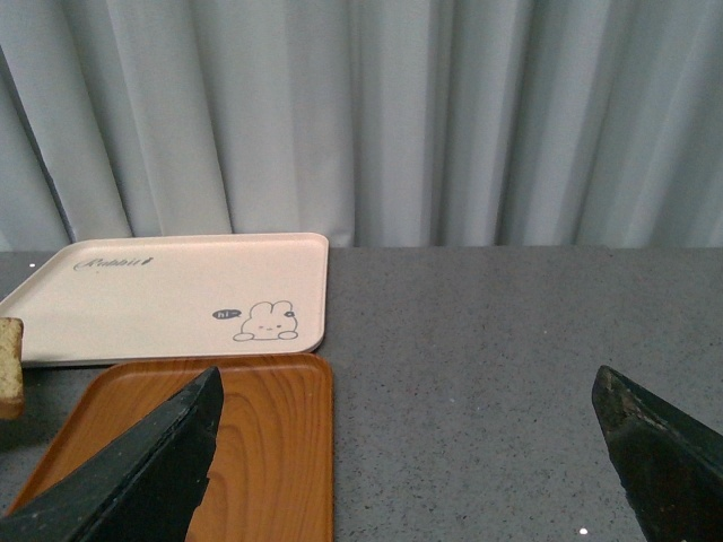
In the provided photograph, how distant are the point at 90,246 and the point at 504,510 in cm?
62.9

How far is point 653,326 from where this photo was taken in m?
0.489

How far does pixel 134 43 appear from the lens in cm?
49.3

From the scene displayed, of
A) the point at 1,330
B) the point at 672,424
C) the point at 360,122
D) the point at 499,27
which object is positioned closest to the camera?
the point at 672,424

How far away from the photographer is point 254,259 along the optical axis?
2.059 feet

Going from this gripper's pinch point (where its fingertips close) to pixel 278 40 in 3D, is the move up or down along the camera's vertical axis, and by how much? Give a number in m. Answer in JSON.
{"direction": "up", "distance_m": 0.292}

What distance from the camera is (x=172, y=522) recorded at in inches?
3.11

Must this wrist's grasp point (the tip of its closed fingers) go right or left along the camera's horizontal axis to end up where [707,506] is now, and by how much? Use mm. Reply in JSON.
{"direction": "right", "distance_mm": 47}

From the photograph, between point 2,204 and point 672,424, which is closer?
point 672,424

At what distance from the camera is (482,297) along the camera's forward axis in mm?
543

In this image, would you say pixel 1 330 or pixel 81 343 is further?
pixel 81 343

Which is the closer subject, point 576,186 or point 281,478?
point 281,478

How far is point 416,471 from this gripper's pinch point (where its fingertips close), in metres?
0.275

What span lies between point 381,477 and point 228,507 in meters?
0.112

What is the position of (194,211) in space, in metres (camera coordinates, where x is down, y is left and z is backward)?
(-0.090, 0.233, -0.625)

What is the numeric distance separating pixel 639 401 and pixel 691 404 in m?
0.403

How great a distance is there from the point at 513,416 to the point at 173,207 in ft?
1.643

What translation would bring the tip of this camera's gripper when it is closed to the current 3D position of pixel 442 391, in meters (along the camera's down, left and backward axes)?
(0.083, -0.065, -0.312)

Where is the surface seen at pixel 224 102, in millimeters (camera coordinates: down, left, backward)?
(-217, 172, -557)

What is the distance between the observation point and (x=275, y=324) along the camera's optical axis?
0.499m

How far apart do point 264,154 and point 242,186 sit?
0.199 ft

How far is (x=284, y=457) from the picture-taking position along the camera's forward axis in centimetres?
35.0

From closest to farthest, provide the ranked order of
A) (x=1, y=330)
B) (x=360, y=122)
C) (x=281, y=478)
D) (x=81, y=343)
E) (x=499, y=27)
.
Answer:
(x=281, y=478)
(x=1, y=330)
(x=81, y=343)
(x=499, y=27)
(x=360, y=122)

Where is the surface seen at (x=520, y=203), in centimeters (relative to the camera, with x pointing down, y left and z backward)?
(-10.5, -22.9, -65.2)

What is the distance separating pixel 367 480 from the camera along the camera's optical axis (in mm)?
336

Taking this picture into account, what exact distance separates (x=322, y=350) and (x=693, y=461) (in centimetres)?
40.4

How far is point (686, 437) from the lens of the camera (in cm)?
7.5
